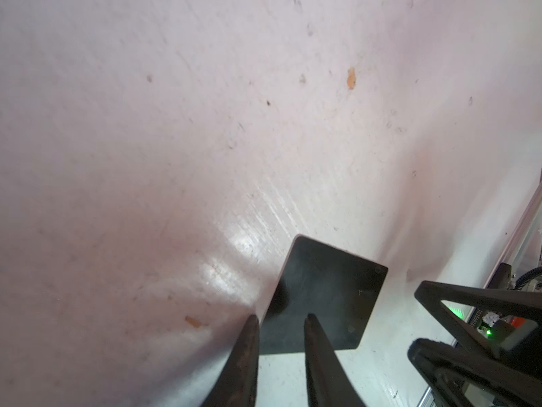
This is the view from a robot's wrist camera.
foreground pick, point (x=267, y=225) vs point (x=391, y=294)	Point (x=267, y=225)
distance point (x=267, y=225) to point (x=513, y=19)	24.3 centimetres
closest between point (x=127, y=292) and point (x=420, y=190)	Point (x=127, y=292)
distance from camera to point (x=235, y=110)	7.2 centimetres
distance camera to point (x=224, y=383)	6.2 centimetres
